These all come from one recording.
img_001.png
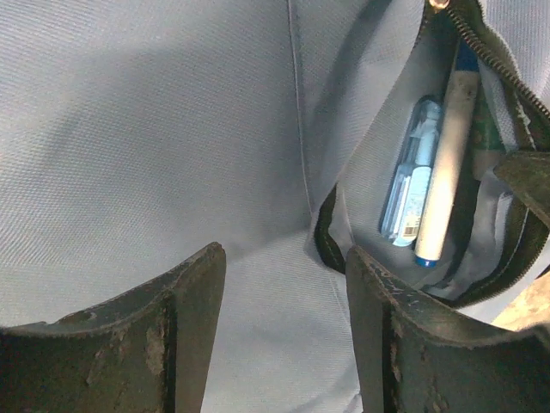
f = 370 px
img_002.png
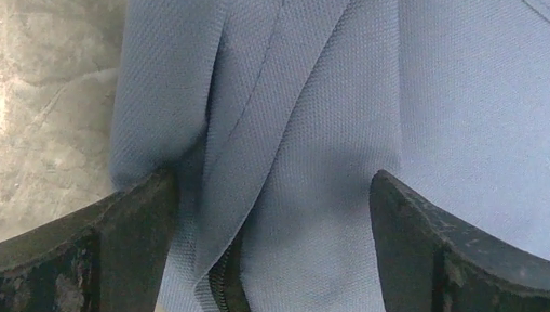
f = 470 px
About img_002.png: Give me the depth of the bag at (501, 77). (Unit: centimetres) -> Depth: 17.4 centimetres.
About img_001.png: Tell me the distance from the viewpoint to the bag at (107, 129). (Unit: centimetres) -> About 13.4 centimetres from the camera.
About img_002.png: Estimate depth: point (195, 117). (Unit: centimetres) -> Its depth is about 12.4 centimetres.
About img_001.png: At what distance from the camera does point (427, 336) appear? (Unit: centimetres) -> 5.9 centimetres or so.
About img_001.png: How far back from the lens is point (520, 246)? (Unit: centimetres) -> Roughly 16.1 centimetres from the viewpoint.
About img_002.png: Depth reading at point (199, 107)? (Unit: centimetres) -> I'd estimate 12.3 centimetres.
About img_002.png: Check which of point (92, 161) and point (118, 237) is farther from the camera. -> Point (92, 161) is the more distant one.
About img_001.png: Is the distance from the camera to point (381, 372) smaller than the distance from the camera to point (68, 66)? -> yes
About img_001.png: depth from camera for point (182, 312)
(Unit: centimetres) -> It's 9.5 centimetres away.
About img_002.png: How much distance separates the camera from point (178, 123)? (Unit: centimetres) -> Close to 12.4 centimetres.
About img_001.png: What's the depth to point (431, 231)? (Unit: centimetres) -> 20.5 centimetres, roughly.
